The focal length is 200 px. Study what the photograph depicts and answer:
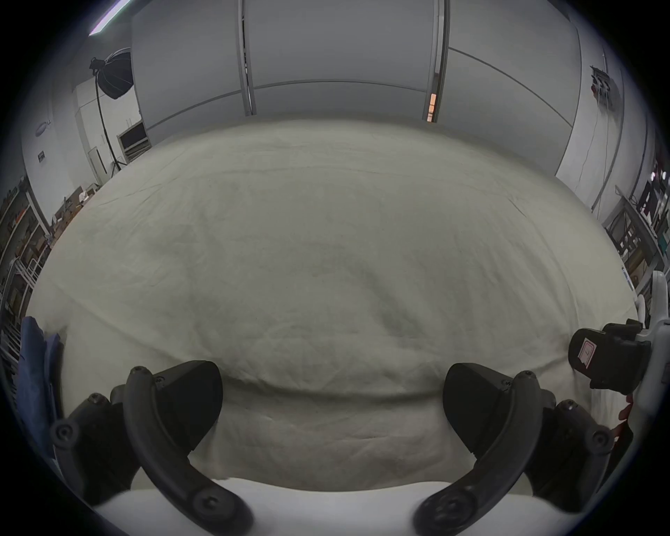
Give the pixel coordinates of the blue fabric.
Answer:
(35, 359)

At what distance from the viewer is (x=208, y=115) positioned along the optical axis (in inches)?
33.90

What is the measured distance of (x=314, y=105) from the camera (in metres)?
0.865

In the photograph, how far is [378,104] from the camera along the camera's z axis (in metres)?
0.830

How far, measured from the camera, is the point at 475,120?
0.746m

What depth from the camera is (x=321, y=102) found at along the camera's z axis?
0.850 m
